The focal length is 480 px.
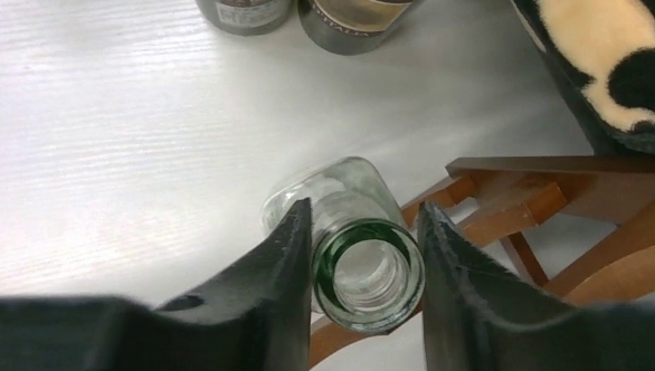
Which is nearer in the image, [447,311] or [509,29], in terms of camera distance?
[447,311]

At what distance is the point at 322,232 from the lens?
13.7cm

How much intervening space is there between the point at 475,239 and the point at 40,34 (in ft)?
1.069

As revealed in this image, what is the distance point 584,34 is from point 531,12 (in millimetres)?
34

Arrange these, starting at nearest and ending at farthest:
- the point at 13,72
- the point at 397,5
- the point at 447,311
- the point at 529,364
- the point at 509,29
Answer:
the point at 529,364
the point at 447,311
the point at 397,5
the point at 13,72
the point at 509,29

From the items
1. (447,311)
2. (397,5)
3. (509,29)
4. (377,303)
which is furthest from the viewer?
(509,29)

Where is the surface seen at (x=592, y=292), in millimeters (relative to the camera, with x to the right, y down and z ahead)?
(87, 35, 152)

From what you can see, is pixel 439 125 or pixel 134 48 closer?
pixel 134 48

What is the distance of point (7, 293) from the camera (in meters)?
0.359

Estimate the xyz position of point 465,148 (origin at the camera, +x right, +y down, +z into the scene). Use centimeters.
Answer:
(11.7, -3.2, 39.6)

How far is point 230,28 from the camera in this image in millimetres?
343

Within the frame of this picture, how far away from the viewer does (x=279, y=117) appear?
14.78 inches

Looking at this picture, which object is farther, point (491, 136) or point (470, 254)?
point (491, 136)

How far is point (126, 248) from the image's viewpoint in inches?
14.43

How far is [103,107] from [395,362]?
296 millimetres

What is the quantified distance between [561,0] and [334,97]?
197 millimetres

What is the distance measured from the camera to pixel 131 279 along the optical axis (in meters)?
0.368

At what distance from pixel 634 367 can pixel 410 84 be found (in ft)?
1.215

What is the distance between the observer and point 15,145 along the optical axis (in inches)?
13.93

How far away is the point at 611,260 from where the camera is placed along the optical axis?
152 mm

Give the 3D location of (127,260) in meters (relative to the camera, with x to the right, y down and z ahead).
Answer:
(-0.142, 0.054, 0.367)

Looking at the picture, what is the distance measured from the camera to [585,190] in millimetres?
226

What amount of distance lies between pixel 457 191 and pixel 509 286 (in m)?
0.282
